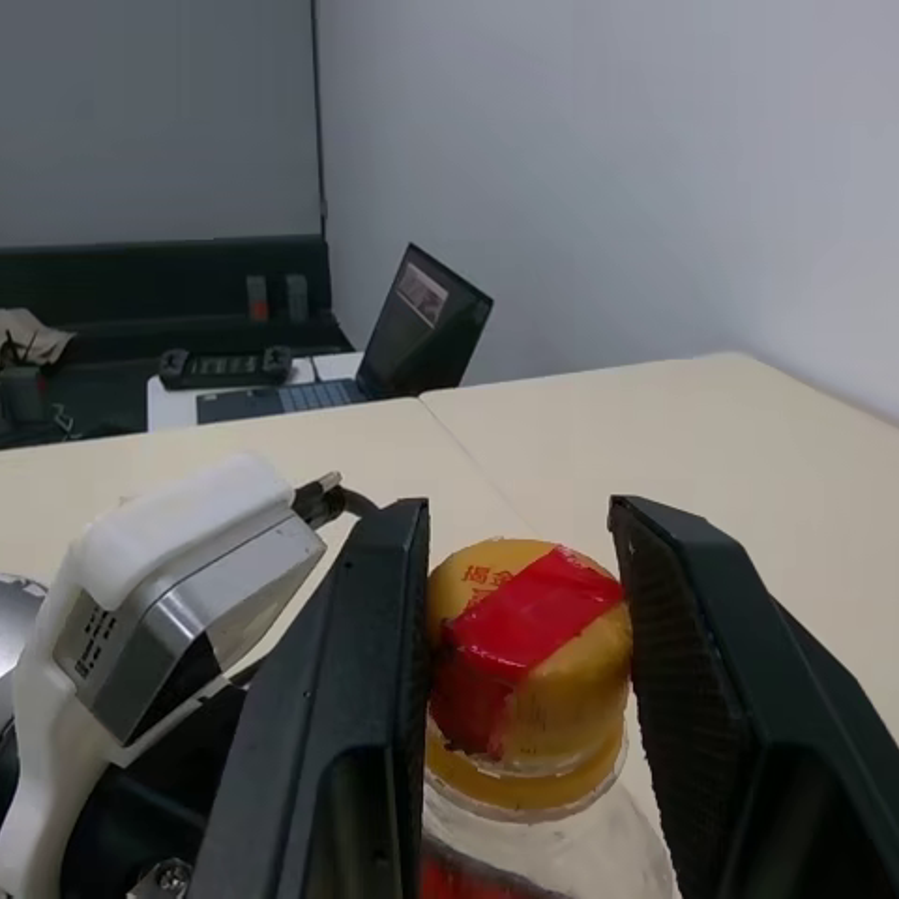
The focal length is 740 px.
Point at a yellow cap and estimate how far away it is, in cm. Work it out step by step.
Location: (555, 729)
Endpoints: (529, 540), (529, 808)
Span in pixels = 808 − 540 = 268 px
Actual span ≈ 3.3 cm
Depth = focal length × actual span ÷ span in pixels = 740 × 3.3 ÷ 268 = 9.1 cm
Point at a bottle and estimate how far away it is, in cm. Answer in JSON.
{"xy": [530, 815], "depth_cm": 8.9}
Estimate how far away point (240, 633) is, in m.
0.132
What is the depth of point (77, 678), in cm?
12.4
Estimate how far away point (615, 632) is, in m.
0.087
